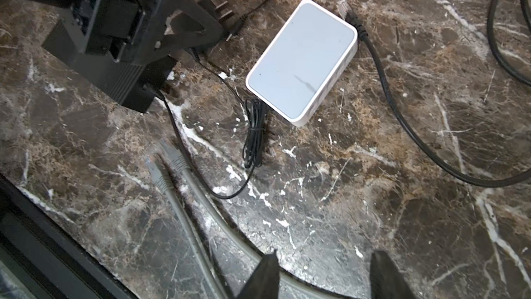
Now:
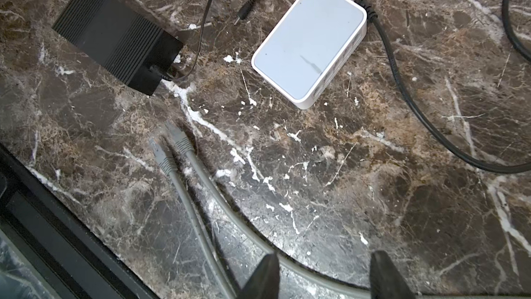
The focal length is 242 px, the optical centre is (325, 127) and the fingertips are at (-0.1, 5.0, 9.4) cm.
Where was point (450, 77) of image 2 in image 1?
[439, 93]
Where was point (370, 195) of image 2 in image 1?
[364, 209]
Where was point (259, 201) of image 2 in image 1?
[256, 217]
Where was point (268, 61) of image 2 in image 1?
[262, 81]
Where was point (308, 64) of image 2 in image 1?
[302, 83]
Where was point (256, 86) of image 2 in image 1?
[250, 103]
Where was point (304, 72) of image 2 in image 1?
[298, 92]
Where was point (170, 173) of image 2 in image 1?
[166, 191]
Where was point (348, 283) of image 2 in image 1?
[344, 296]
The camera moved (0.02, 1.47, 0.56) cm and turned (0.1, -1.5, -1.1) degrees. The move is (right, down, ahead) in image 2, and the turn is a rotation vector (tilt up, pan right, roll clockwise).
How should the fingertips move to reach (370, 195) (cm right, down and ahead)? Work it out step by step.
Match in image 1: (364, 209)
Lens distortion: small, but non-square pixels can throw off triangulation
Depth ≈ 21.1 cm
Right of the camera ≈ 3.9 cm
Down from the camera ≈ 5.5 cm
Offset = (right, down, depth) - fingertips = (3.9, 5.5, 21.1) - (-0.1, 5.0, 9.4) = (4.0, 0.5, 11.7) cm
Between the fingers? no
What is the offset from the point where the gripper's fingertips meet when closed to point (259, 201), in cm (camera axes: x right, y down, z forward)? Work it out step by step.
Match in image 1: (256, 217)
Lens distortion: small, but non-square pixels can throw off triangulation
Depth ≈ 22.6 cm
Right of the camera ≈ -6.2 cm
Down from the camera ≈ 6.5 cm
Offset = (right, down, depth) - fingertips = (-6.2, 6.5, 22.6) - (-0.1, 5.0, 9.4) = (-6.1, 1.5, 13.2) cm
Between the fingers? no
